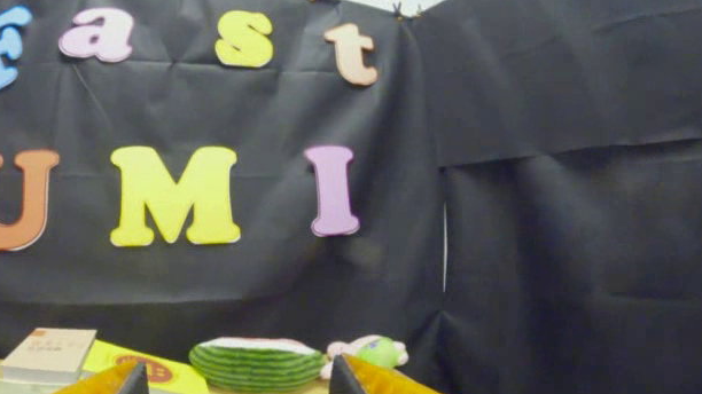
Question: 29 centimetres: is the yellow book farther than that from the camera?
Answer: yes

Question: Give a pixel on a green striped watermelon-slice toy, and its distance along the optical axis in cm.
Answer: (256, 363), 68.5 centimetres

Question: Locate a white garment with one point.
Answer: This photo doesn't show any white garment.

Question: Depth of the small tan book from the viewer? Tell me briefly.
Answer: The distance between the lens and the small tan book is 51.2 centimetres.

